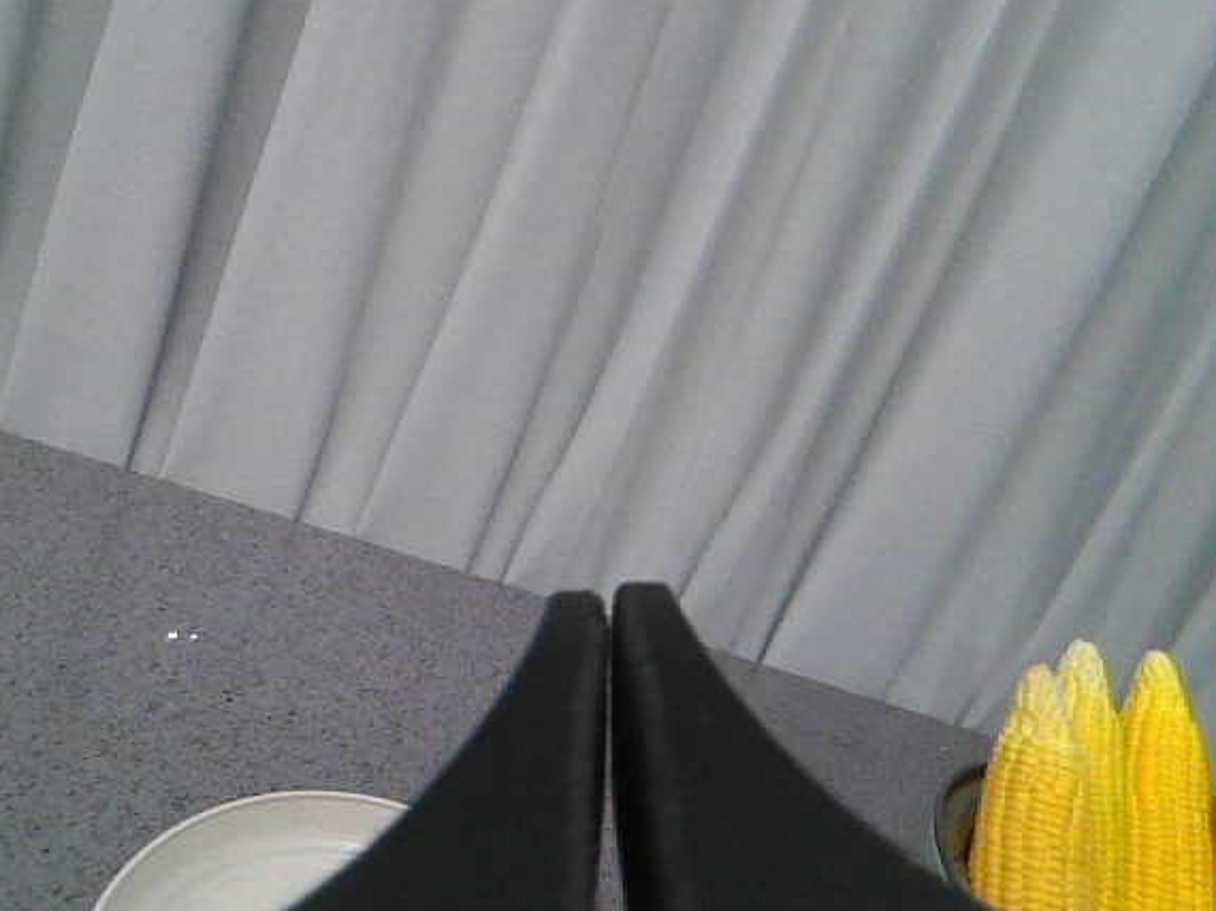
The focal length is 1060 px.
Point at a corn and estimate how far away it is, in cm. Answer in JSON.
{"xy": [1168, 862], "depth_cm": 46.4}
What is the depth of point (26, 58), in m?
0.680
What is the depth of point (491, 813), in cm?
7.4
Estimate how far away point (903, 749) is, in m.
0.792
